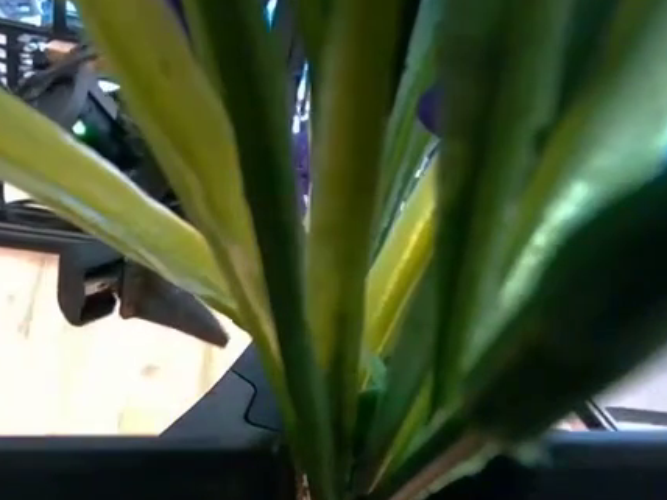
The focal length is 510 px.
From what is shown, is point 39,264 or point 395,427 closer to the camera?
point 395,427

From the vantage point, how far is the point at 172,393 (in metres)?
0.454

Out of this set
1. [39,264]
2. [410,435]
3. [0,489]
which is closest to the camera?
[0,489]

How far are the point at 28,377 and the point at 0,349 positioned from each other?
0.045 meters

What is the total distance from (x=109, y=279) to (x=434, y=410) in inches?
11.78

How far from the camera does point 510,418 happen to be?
2.32 inches

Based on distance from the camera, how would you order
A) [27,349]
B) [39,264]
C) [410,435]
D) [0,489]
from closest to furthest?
[0,489] < [410,435] < [27,349] < [39,264]

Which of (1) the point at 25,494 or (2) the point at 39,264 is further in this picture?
(2) the point at 39,264

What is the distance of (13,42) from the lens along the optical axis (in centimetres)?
141.9

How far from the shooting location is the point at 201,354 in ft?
1.670

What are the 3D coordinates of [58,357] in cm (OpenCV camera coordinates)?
(-25.8, 10.1, 44.7)

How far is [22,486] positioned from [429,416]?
0.150 ft

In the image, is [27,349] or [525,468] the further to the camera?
[27,349]

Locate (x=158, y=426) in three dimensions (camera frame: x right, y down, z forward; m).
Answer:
(-0.151, 0.151, 0.420)

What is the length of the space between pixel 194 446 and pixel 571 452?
2.6 cm

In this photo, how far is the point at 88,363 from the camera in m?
0.453

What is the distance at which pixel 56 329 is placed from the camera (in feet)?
1.564

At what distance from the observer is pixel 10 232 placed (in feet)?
1.842

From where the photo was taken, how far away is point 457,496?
0.045 m

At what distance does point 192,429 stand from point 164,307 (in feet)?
0.974

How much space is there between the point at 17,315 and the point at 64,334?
0.178 ft

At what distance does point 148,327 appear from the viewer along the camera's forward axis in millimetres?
519

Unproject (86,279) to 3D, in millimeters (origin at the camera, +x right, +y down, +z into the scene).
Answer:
(-155, 19, 302)
